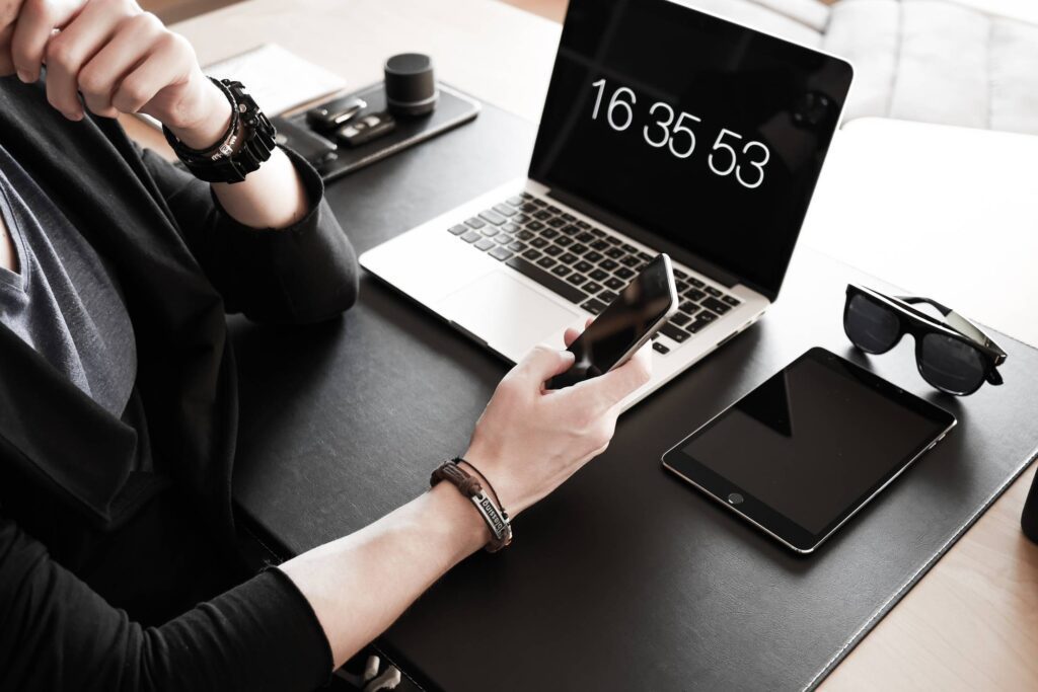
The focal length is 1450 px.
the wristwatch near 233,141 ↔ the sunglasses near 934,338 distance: 56.8 centimeters
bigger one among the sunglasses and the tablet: the tablet
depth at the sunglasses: 112.0 centimeters
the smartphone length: 12.1 centimeters
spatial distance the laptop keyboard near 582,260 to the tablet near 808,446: 28.0 centimeters
